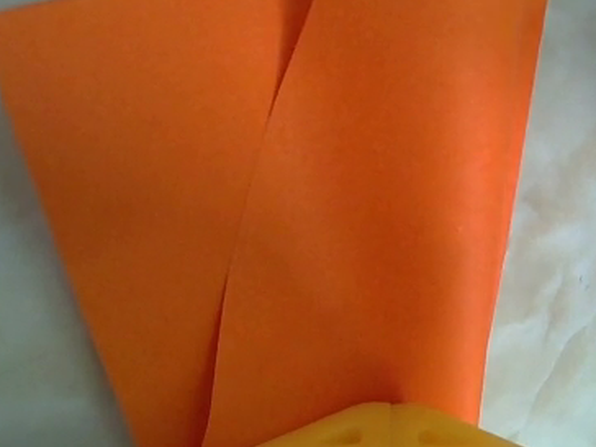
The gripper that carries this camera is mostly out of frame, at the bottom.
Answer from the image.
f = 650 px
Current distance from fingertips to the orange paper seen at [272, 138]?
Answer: Around 0.048 m, I'd say.
